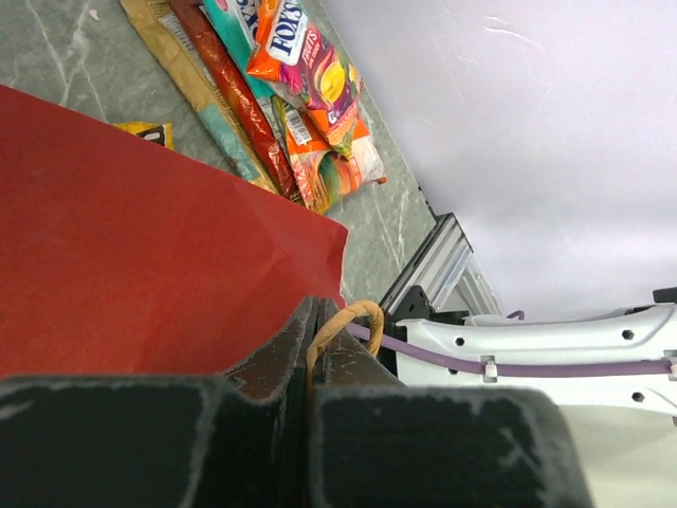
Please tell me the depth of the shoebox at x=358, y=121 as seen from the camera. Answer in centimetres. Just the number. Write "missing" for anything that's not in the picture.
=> missing
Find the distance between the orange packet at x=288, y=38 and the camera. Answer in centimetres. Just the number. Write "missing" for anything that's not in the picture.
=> 39.5
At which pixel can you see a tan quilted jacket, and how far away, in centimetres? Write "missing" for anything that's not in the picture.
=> missing
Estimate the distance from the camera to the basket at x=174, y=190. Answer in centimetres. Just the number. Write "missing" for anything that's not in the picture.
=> missing
